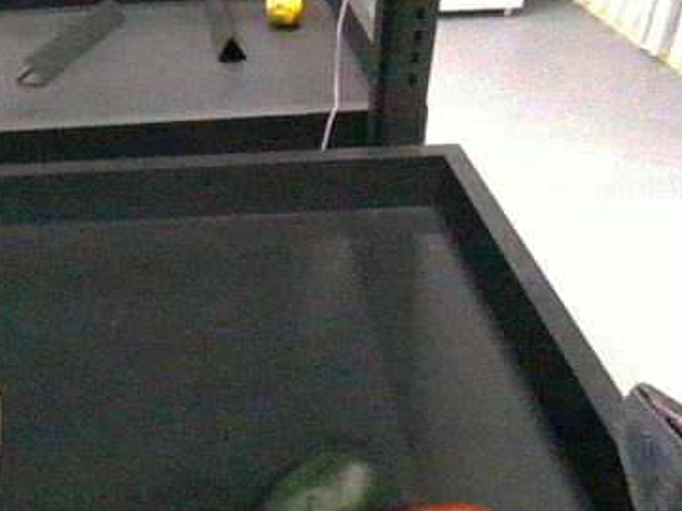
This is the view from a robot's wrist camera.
whats closer to the camera the surface at [245, 286] or the surface at [597, 417] Answer: the surface at [597, 417]
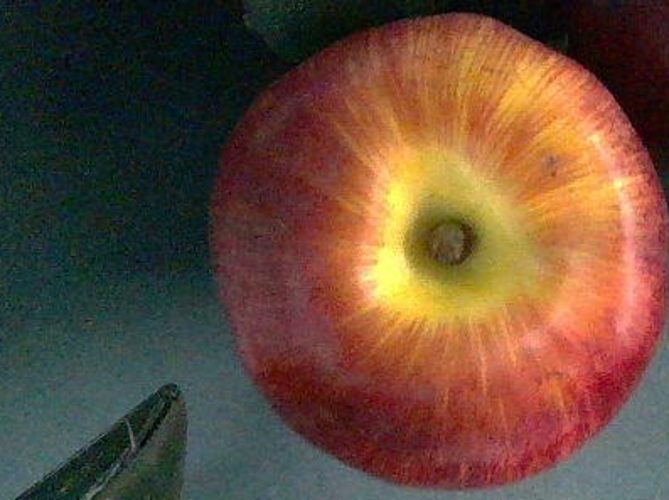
whats closer to the camera the surface at [378, 4] or the surface at [540, 120] Answer: the surface at [540, 120]
